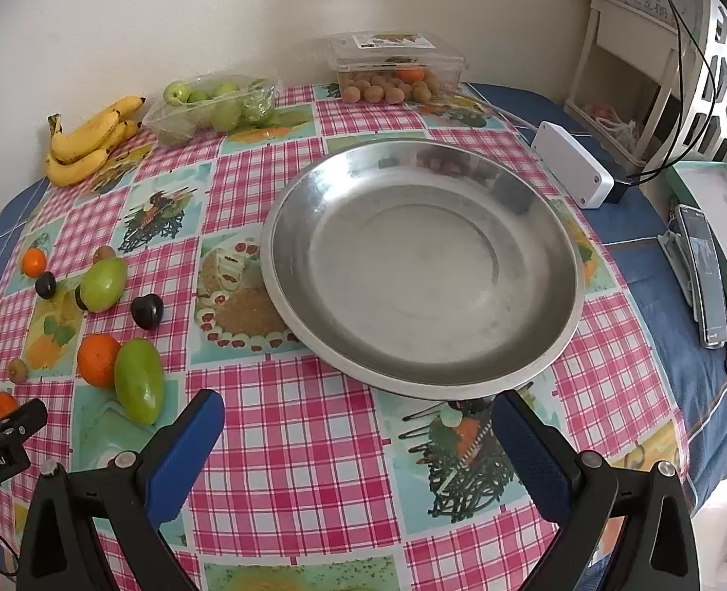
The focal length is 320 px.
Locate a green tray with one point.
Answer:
[723, 231]

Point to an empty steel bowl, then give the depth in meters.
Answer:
[424,363], 0.196 meters

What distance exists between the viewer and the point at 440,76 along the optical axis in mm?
344

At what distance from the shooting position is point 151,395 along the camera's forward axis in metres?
0.160

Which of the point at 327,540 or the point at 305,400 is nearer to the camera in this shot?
the point at 327,540

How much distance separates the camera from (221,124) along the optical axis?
1.104 feet

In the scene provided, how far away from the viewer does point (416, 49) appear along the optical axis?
32.4cm

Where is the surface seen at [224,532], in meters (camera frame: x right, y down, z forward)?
(-0.082, 0.141, 0.136)

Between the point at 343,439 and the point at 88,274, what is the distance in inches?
9.83

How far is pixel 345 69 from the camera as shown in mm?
317

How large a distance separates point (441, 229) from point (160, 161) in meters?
0.362

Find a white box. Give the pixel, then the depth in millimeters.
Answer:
(569, 172), 286 millimeters

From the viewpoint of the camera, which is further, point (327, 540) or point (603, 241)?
point (603, 241)

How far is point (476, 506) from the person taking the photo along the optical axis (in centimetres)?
14.7

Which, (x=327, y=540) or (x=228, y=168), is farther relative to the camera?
(x=228, y=168)

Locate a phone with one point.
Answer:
[705, 278]

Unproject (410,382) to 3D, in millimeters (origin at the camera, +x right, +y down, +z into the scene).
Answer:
(24, 44, 157)

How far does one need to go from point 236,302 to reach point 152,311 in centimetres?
6.7

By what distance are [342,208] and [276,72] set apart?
34.8 centimetres

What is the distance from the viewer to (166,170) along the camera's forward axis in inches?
12.36

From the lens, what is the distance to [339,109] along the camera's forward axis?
0.382 m
